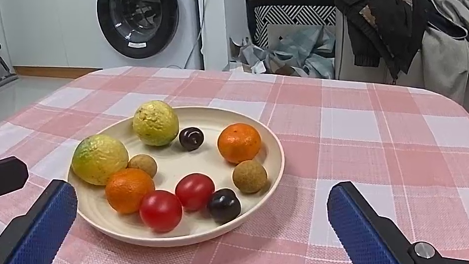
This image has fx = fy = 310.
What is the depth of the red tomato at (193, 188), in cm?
23.9
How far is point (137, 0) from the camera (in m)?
1.579
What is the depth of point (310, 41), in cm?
165.8
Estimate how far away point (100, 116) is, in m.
0.416
